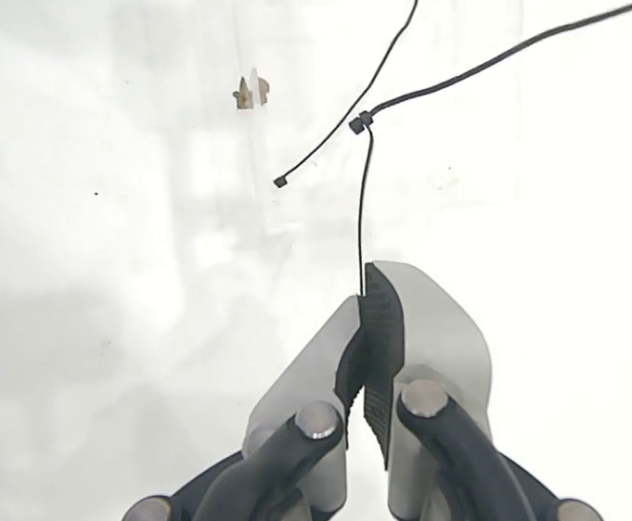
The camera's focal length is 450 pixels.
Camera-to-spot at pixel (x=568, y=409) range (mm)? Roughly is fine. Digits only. 247
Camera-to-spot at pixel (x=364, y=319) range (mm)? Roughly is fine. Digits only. 106
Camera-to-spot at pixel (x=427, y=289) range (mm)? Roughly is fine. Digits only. 94
